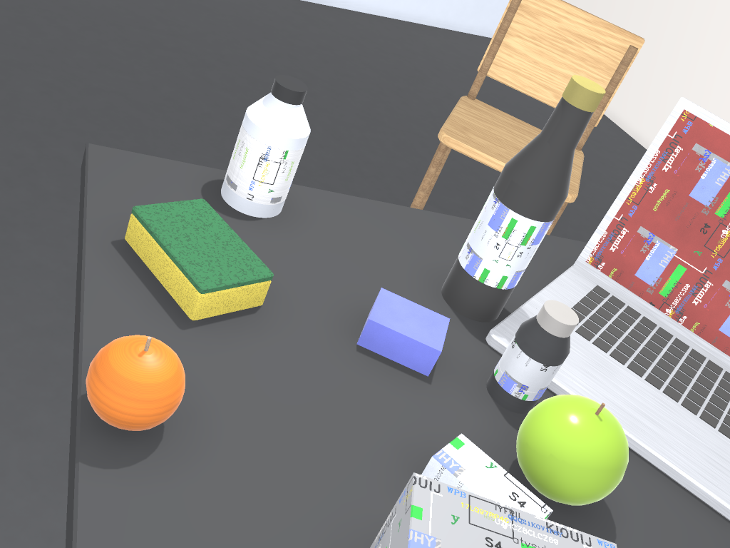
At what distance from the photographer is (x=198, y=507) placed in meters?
0.516

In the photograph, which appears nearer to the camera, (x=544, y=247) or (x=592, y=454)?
(x=592, y=454)

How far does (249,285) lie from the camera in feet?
2.186

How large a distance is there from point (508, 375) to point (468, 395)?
0.037m

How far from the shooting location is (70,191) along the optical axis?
239.4 cm

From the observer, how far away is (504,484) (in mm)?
585

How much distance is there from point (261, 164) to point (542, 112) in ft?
12.776

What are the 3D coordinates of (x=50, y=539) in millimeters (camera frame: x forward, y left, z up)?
(1532, 558, -471)

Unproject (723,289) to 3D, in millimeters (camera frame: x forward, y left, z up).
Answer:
(866, -361, -15)

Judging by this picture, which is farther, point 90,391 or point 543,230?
point 543,230

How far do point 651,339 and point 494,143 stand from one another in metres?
1.761

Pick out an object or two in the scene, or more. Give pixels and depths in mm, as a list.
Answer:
- bottle (532, 358): 675 mm

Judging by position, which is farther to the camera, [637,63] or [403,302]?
[637,63]

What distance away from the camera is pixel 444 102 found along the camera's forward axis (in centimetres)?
404.9

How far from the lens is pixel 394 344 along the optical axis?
0.692m

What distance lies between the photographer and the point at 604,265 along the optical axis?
3.020 ft

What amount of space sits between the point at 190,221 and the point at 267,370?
14.5 cm

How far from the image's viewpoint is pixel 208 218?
708mm
